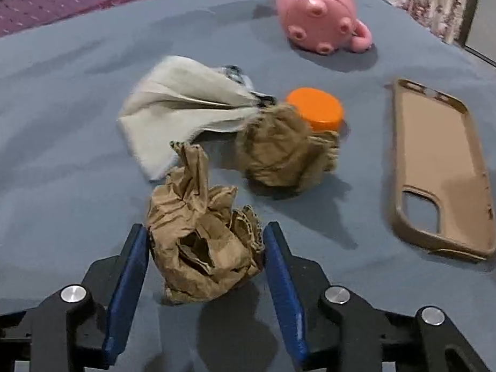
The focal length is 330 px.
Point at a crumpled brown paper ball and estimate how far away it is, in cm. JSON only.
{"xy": [204, 245], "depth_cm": 10.8}
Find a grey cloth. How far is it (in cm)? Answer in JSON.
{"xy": [177, 105], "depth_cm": 20.0}
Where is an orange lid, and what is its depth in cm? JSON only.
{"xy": [317, 110], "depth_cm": 20.1}
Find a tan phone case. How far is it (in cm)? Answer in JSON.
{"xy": [440, 169], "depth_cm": 17.1}
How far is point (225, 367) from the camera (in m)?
0.110
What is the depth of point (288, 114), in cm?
14.9
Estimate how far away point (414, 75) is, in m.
0.251
